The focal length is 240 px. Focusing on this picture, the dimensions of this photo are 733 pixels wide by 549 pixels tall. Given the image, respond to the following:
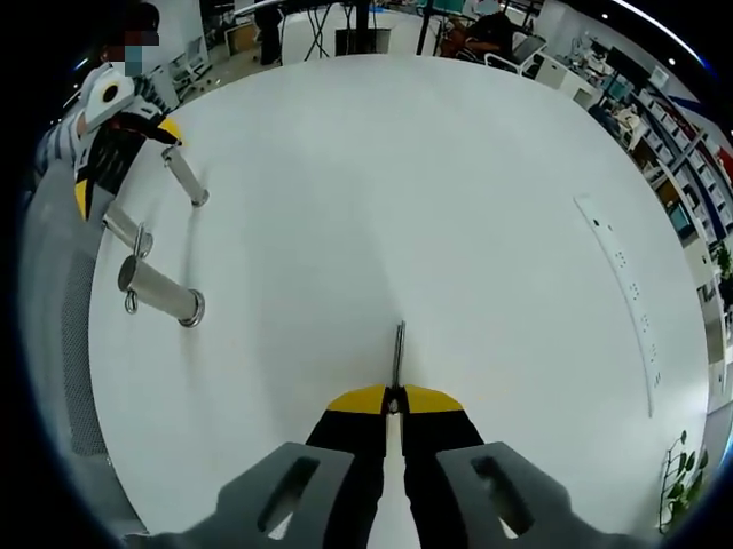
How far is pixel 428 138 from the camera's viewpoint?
20.6 centimetres

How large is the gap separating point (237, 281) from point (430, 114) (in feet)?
0.842

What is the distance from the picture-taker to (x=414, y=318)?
0.452ft

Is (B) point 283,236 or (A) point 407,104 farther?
(A) point 407,104

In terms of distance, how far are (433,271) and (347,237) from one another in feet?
0.194

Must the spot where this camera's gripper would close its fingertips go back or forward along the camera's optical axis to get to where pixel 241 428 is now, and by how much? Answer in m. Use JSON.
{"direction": "back", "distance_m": 0.022}

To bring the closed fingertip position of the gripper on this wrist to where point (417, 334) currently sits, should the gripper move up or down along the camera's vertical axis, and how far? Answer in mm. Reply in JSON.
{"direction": "up", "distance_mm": 31}

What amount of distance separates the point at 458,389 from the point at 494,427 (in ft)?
0.119

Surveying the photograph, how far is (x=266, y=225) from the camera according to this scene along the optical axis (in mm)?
154

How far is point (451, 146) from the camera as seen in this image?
0.672 feet

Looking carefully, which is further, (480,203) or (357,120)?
(357,120)

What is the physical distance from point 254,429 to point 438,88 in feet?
1.404

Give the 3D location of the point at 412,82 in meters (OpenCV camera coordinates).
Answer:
(0.045, -0.288, 0.268)

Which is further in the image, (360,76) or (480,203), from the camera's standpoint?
(360,76)

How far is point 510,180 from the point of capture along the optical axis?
0.195 meters

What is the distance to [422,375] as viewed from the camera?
0.125 meters

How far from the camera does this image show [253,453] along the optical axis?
0.098 meters

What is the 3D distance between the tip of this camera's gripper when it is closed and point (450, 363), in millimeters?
38

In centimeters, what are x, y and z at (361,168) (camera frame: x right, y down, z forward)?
(-1.7, -8.9, 18.1)

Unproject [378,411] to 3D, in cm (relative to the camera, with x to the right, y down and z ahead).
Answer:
(-0.1, 5.1, 8.5)

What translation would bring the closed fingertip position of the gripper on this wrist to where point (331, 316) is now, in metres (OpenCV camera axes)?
(-0.033, -0.041, 0.009)

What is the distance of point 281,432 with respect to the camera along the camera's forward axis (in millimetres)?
106

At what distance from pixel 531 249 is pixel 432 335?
0.110 meters

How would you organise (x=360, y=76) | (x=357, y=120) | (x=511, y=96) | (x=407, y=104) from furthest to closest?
(x=511, y=96), (x=360, y=76), (x=407, y=104), (x=357, y=120)

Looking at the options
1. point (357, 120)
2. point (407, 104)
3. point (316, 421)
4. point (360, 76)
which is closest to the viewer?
point (316, 421)

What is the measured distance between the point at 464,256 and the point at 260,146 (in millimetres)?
209

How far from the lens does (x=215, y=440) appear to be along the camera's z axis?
96 mm
